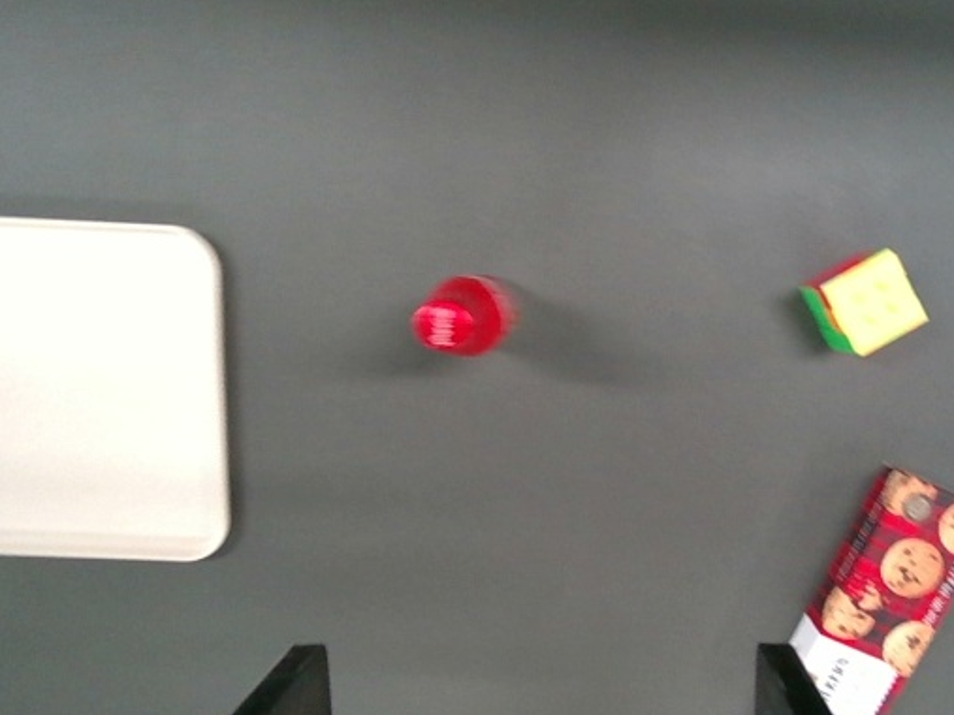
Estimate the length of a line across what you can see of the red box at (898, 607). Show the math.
Physical span ≈ 9.5 cm
Edge pixels: (830, 569), (937, 629)
Span in the image = √((937 - 830)² + (629 - 569)²) = 123 px
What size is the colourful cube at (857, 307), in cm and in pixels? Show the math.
Physical span ≈ 6.8 cm
Edge pixels: (820, 326), (909, 282)
Span in the image = √((909 - 820)² + (326 - 282)²) = 99 px
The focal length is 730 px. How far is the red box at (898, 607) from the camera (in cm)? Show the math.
Depth = focal length · physical span / span in the image = 730 · 9.5 / 123 = 56.4 cm
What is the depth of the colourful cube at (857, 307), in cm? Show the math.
Depth = focal length · physical span / span in the image = 730 · 6.8 / 99 = 50.1 cm
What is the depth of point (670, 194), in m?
0.556
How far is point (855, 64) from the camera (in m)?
0.543
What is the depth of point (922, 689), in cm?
63.4
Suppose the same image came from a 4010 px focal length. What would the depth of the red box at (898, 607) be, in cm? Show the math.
Depth = focal length · physical span / span in the image = 4010 · 9.5 / 123 = 309.7 cm
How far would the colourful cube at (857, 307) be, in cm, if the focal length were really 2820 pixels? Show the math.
Depth = focal length · physical span / span in the image = 2820 · 6.8 / 99 = 193.7 cm
